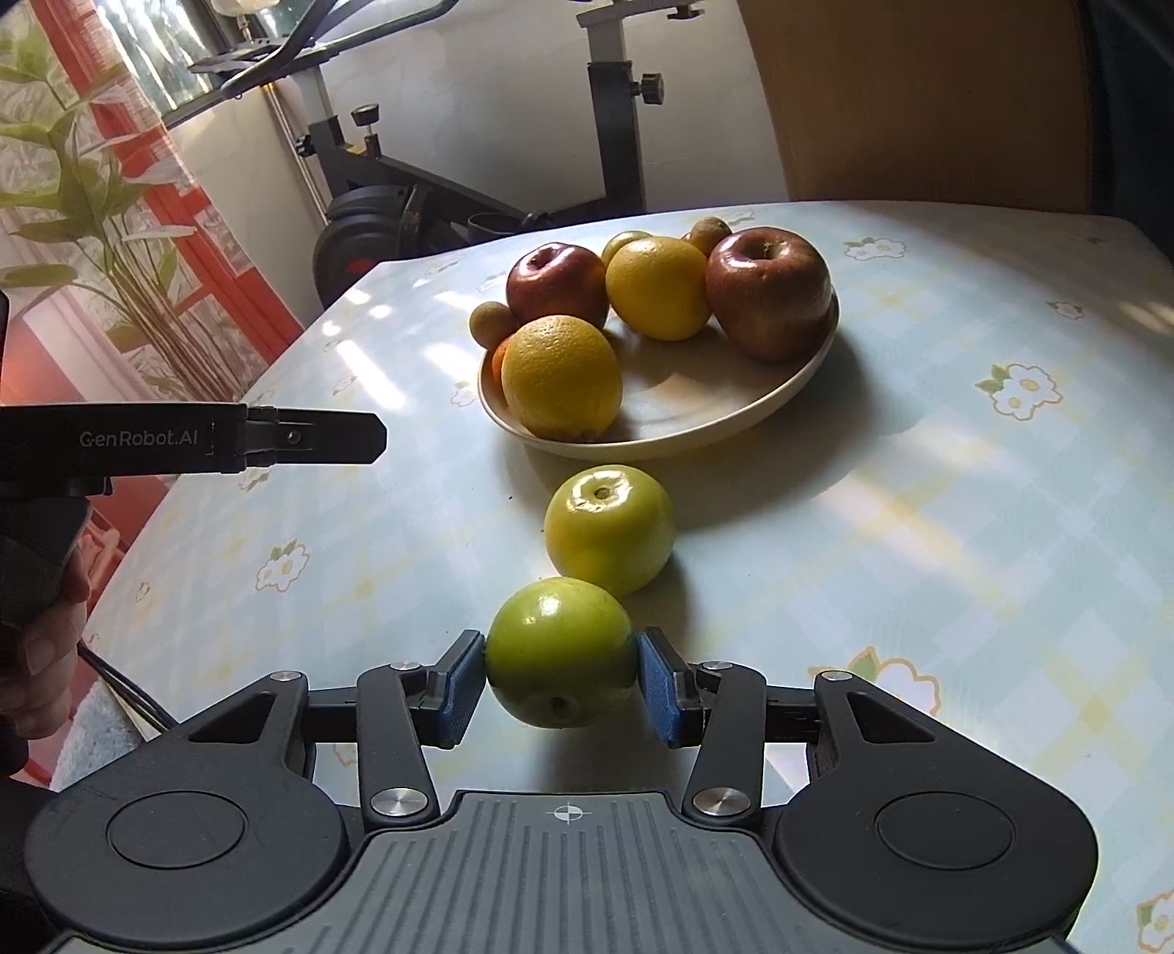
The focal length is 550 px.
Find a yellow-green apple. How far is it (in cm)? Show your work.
Location: (608, 528)
Opposite edges: (549, 501), (671, 551)
Apparent span = sqrt((671 - 549)^2 + (551 - 501)^2) = 132 px
Physical span ≈ 4.7 cm
Distance = focal length * physical span / apparent span = 550 * 4.7 / 132 = 19.6 cm
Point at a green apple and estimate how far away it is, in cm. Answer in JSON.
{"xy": [562, 649], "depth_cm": 12.4}
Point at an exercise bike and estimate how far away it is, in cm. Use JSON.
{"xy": [411, 206], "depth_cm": 89.9}
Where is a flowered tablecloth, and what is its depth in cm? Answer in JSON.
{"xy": [955, 514], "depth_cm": 17.0}
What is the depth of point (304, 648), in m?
0.253
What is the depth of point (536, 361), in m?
0.235
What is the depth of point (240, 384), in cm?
83.2
